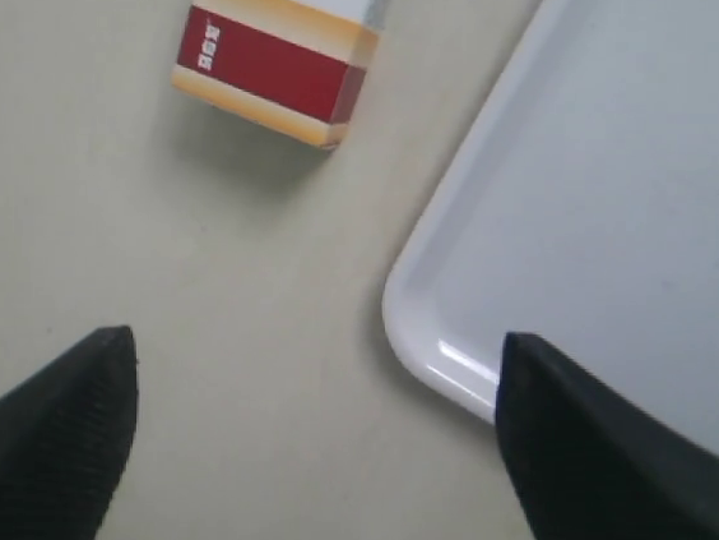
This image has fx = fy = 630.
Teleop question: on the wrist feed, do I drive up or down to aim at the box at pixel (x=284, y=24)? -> up
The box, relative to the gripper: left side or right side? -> left
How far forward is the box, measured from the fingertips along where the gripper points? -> about 11.1 cm
